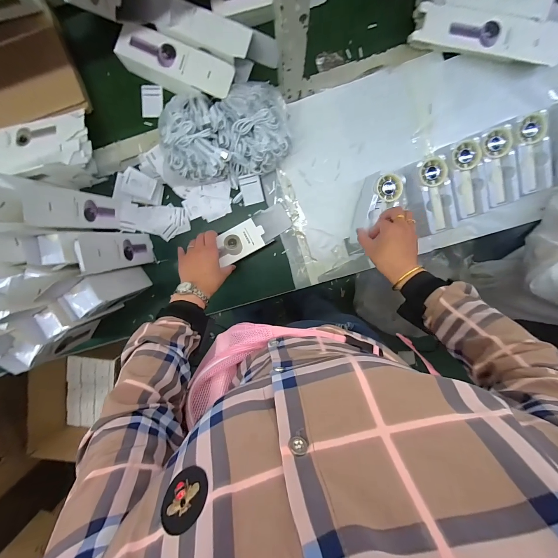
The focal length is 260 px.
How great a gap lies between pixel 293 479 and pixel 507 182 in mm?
699

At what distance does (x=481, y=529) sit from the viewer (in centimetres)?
13.2

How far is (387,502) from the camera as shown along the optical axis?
146 mm

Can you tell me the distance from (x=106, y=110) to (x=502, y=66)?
2.875 feet

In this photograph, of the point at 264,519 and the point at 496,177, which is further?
the point at 496,177

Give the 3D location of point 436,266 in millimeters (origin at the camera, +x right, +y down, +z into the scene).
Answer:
(567, -47, 956)

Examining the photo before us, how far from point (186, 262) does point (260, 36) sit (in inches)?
18.66

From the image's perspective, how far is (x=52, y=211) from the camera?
0.454 m

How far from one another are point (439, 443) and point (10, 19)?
100.4cm

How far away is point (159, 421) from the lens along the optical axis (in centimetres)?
32.9

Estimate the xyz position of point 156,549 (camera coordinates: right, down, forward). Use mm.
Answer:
(-73, 161, 158)

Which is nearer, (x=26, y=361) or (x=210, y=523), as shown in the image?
(x=210, y=523)

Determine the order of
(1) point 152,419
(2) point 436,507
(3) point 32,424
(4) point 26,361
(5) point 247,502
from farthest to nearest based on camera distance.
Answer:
(3) point 32,424, (4) point 26,361, (1) point 152,419, (5) point 247,502, (2) point 436,507

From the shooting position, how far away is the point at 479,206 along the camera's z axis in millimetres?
569

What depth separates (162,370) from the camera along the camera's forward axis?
36.1cm

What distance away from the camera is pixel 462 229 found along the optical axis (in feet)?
2.059

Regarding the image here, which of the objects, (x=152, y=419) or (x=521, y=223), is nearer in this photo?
(x=152, y=419)

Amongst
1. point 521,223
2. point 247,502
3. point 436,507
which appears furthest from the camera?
point 521,223

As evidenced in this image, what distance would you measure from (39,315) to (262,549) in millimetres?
603

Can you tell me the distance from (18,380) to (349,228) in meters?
1.230

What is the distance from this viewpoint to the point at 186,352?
16.29 inches

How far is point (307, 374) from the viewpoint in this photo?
22.4 centimetres

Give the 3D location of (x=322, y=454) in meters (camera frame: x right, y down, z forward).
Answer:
(0.028, 0.116, 0.175)
